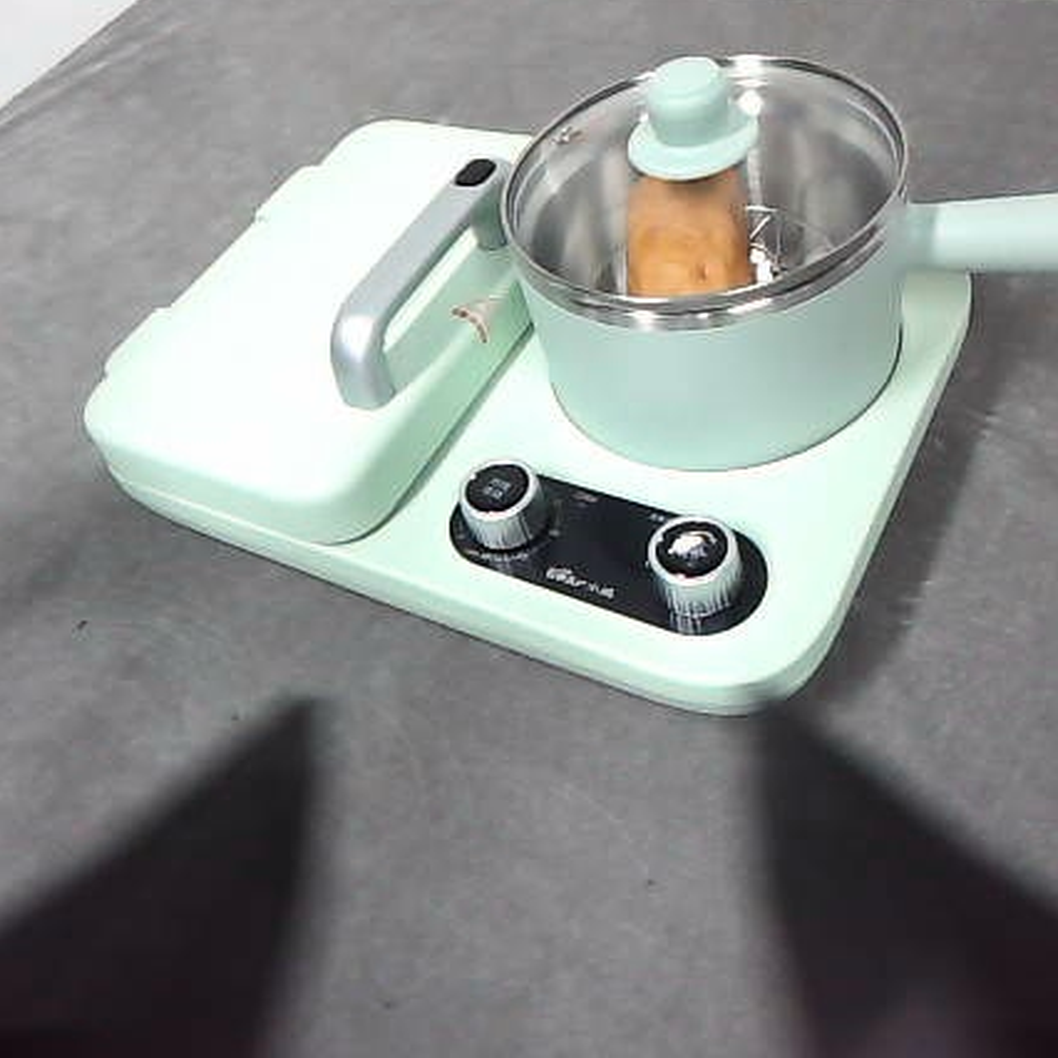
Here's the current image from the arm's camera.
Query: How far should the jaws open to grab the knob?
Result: Approx. 4.3 cm
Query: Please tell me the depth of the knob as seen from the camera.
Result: Approx. 40.7 cm
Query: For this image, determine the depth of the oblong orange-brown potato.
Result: Approx. 42.9 cm
